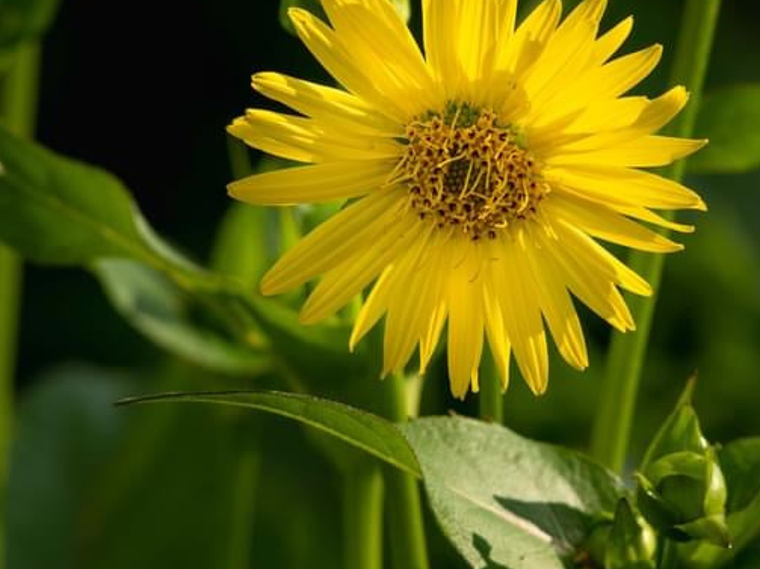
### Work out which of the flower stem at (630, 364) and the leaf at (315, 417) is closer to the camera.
the leaf

